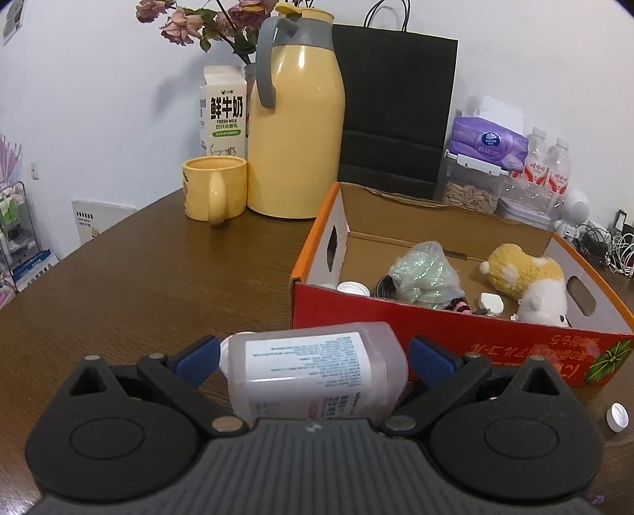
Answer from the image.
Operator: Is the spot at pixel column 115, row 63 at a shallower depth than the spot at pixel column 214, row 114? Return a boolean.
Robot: False
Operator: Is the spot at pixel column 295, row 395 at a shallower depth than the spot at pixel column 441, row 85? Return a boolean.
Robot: True
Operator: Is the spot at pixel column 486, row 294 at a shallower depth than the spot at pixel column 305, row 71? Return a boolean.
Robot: True
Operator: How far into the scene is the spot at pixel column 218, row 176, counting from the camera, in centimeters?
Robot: The depth is 35.2 centimetres.
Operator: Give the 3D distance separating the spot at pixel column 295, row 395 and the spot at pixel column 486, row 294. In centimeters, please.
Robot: They're about 24.5 centimetres apart.
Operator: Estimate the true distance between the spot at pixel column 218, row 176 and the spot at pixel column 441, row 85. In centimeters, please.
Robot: It's about 38.1 centimetres.
